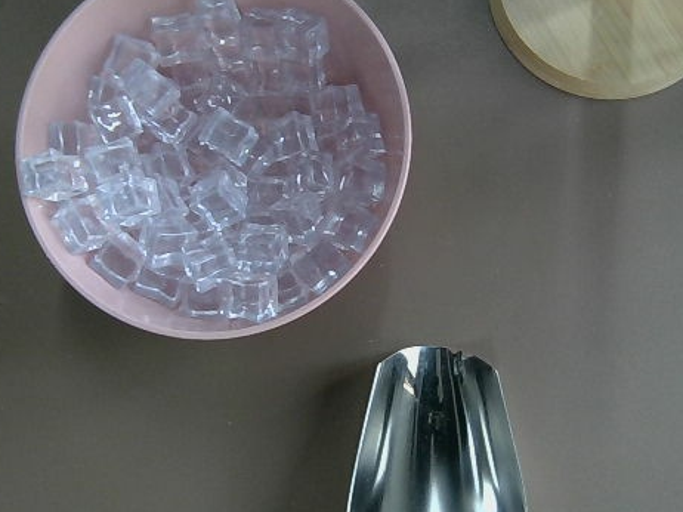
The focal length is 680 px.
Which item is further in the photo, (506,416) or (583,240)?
(583,240)

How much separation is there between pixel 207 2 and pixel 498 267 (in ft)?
0.746

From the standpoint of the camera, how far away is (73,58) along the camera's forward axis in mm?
370

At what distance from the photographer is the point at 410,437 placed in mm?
383

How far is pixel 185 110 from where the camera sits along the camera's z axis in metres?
0.393

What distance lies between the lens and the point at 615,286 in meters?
0.411

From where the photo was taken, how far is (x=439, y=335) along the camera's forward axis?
414mm

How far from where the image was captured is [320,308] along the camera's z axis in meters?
0.423

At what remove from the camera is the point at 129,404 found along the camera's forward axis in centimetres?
42.3

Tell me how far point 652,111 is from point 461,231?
0.463 ft

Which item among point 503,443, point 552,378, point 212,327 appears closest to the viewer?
point 212,327

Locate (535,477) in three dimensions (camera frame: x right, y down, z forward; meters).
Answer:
(0.115, 0.131, 0.398)

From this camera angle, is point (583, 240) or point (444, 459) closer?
point (444, 459)

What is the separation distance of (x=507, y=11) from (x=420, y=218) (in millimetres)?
140

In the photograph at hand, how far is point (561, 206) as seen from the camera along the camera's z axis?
1.380 ft

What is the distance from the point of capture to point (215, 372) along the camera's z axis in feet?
1.383

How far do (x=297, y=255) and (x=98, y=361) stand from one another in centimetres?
15.8

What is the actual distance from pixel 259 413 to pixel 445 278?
0.461 feet

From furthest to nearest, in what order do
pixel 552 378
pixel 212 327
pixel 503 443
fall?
pixel 552 378
pixel 503 443
pixel 212 327

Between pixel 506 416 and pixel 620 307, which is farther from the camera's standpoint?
pixel 620 307

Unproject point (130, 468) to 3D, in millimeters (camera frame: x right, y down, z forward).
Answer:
(-128, 130, 416)

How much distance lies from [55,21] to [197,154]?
0.166 m

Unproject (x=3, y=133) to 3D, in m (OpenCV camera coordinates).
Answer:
(-0.221, -0.080, 0.456)
